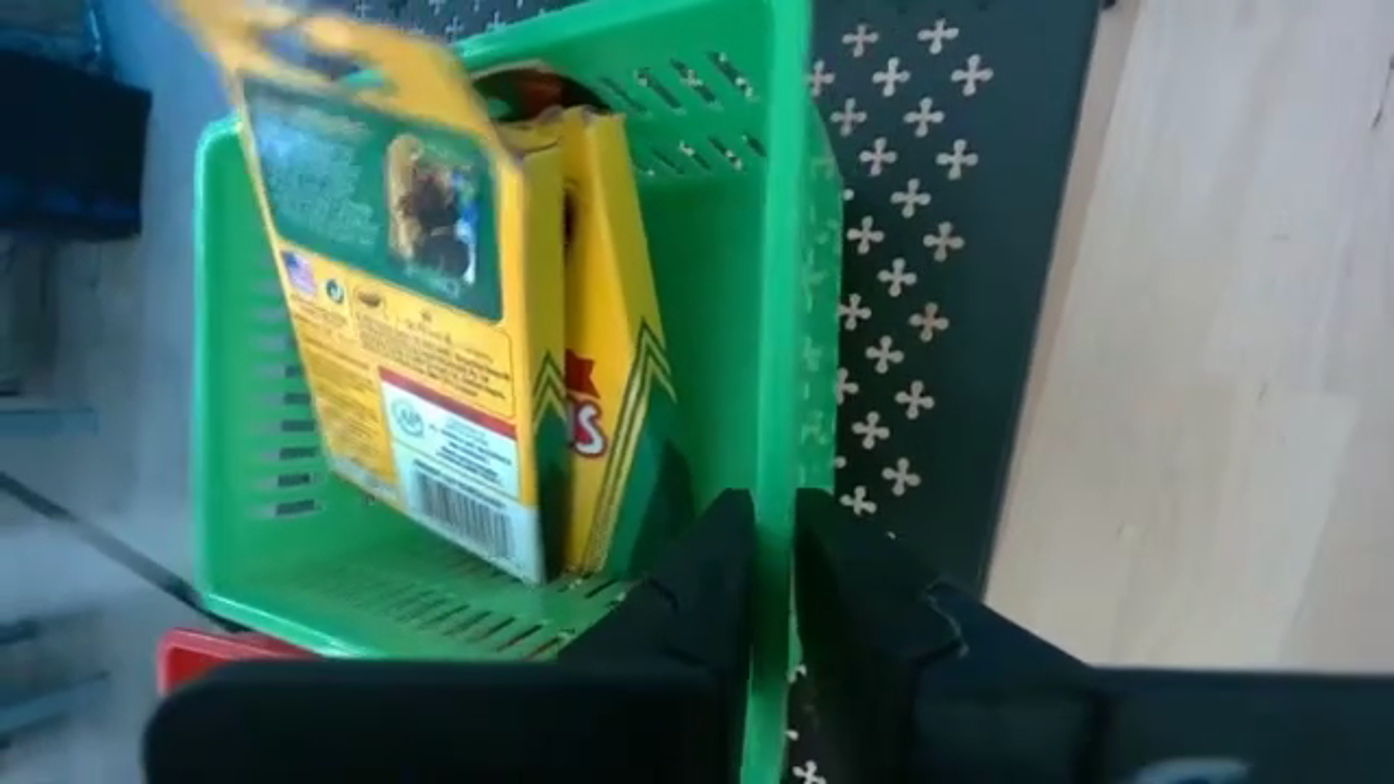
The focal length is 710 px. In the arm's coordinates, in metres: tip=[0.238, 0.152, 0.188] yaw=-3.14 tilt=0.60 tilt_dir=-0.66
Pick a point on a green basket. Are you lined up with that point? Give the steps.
Green basket: at (743, 192)
Going straight down, the gripper lands at: (852, 490)
Offset right in the image ≈ -0.025 m
Offset up in the image ≈ 0.066 m
Image right, in the arm's axes = (cos(yaw), sin(yaw)) = (cos(-3.14), sin(-3.14)) = (-1.000, -0.002)
Image up, in the arm's axes = (-sin(yaw), cos(yaw)) = (0.002, -1.000)
Move = offset right × image right + offset up × image up = -0.025 × (-1.000, -0.002) + 0.066 × (0.002, -1.000) = (0.025, -0.066) m
New position = tip + move = (0.238, 0.152) + (0.025, -0.066) = (0.263, 0.086) m
Length of the move = √(0.025² + (-0.066)²) = 0.071 m
Lined up (within 0.02 m)? 0.071 ≥ 0.02, so no
